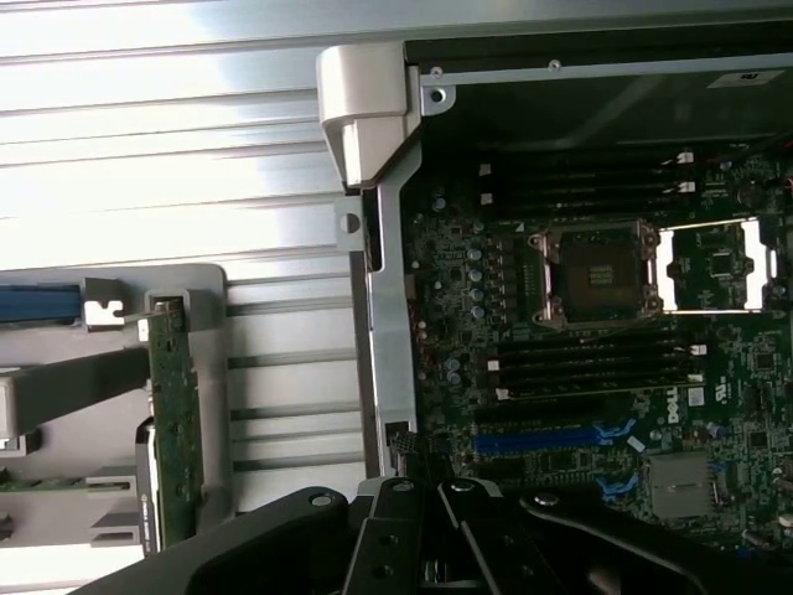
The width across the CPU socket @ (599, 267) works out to 0.082 m.
